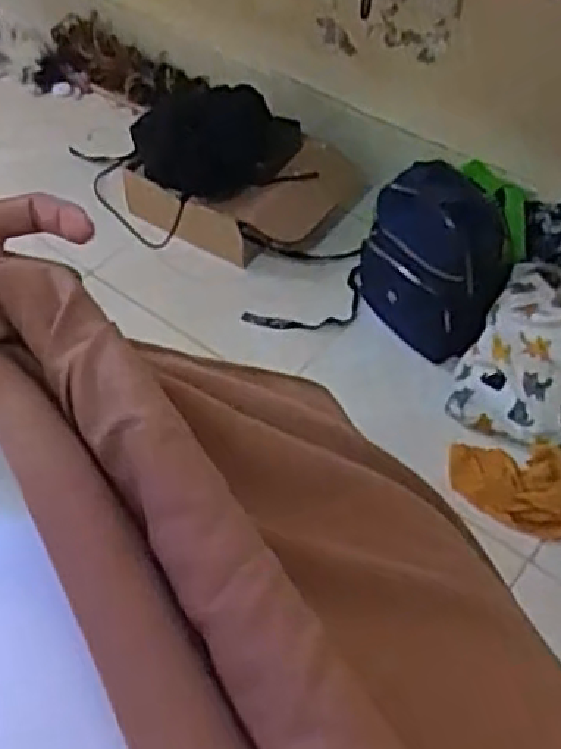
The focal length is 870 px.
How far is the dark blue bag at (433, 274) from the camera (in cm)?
120.6
